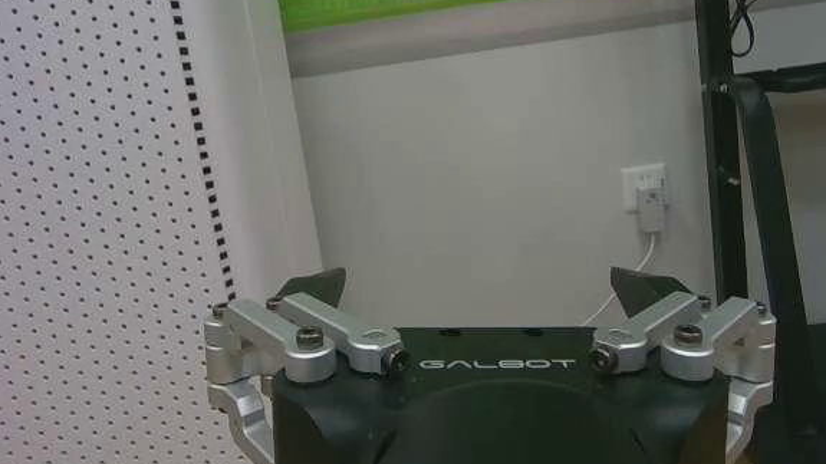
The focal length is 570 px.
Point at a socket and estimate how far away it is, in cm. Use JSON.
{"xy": [644, 175], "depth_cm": 105.9}
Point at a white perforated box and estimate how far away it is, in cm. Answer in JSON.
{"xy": [150, 187], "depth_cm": 51.8}
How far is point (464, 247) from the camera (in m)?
1.08
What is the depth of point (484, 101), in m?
1.05
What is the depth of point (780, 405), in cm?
83.8
